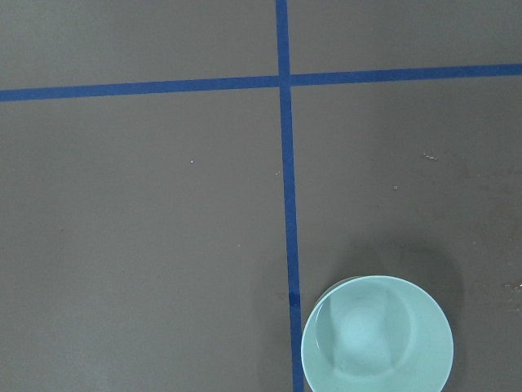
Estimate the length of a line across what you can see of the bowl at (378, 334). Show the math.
True size ≈ 12.2 cm
Edge pixels: (303, 334), (451, 334)
Apparent size = 451 − 303 = 148 px
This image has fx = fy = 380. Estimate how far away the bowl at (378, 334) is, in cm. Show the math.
Depth = focal length × true size / apparent size = 380 × 12.2 / 148 = 31.3 cm
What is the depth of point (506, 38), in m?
0.335
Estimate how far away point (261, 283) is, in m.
0.350
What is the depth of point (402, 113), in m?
0.340
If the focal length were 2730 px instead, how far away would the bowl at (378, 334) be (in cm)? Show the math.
Depth = focal length × true size / apparent size = 2730 × 12.2 / 148 = 225.0 cm
